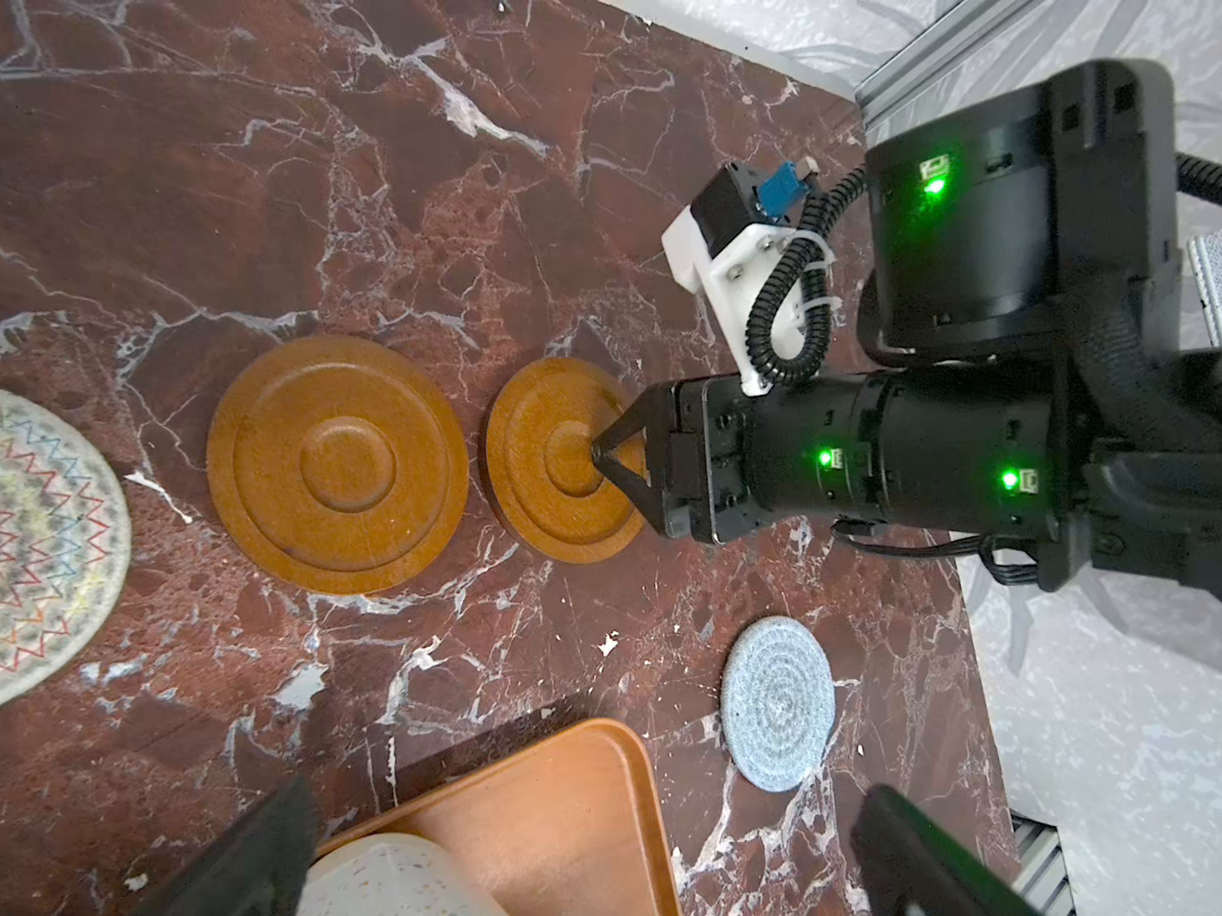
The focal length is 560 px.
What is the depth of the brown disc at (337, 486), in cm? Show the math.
Real size: about 10.8 cm
Opposite edges: (337, 336), (337, 593)
Size in the image = 593 - 336 = 257 px
Depth = focal length * real size / size in the image = 560 * 10.8 / 257 = 23.5 cm
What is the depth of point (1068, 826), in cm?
55.7
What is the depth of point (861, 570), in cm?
45.9
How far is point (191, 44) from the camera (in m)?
0.250
